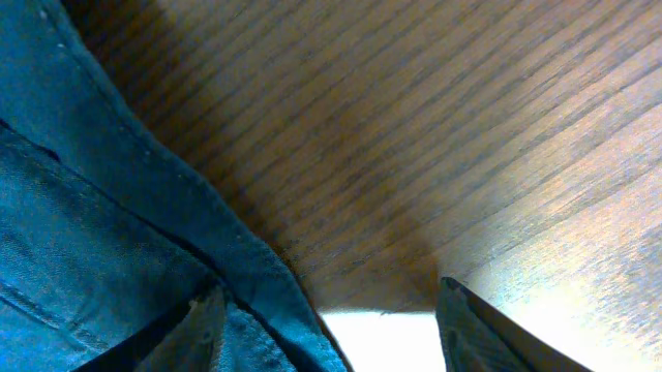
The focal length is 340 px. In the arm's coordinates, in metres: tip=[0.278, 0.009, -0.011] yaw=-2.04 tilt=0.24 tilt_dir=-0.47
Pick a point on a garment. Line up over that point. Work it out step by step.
Garment: pixel (122, 233)
Going straight down, the gripper lands at: (327, 302)
Error right in the image ~ -0.055 m
Error up in the image ~ 0.022 m
Image right, in the arm's axes = (cos(yaw), sin(yaw)) = (cos(-2.04), sin(-2.04)) = (-0.452, -0.892)
Image up, in the arm's axes = (-sin(yaw), cos(yaw)) = (0.892, -0.452)
Move = error right * image right + error up * image up = -0.055 * (-0.452, -0.892) + 0.022 * (0.892, -0.452) = (0.044, 0.039) m
New position = tip + move = (0.278, 0.009) + (0.044, 0.039) = (0.322, 0.048) m
Length of the move = sqrt(0.044**2 + 0.039**2) = 0.059 m
Already lined up (within 0.02 m)? 0.059 >= 0.02, so no
